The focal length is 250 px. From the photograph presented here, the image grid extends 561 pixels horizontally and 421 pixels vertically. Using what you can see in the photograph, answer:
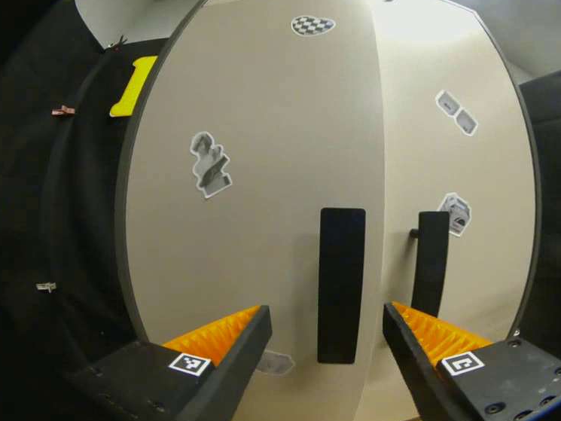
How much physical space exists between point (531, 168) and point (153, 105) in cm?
47.3

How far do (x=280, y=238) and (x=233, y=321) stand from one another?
0.088m

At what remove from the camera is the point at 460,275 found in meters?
0.189

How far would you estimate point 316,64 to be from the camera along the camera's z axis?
7.60 inches

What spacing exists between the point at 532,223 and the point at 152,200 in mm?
439

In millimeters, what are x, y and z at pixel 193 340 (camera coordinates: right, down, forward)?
(-45, 71, 96)

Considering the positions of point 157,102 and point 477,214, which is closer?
point 477,214

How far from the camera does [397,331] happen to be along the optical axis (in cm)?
9.8

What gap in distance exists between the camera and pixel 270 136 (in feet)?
0.640

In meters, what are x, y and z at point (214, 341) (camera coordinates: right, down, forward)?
(-0.035, 0.071, 0.098)

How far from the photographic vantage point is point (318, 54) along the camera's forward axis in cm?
19.4

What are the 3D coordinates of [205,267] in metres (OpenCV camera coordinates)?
(-0.068, 0.057, 0.200)

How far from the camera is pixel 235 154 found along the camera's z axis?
199mm

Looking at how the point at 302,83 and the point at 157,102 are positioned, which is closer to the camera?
the point at 302,83

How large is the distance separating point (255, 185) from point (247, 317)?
0.377 feet

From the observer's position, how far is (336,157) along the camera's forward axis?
7.31 inches

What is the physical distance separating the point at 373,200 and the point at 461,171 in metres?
0.114

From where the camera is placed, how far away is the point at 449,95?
19.3 cm

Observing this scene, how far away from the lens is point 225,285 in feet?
0.647

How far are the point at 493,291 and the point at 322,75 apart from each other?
1.092 feet
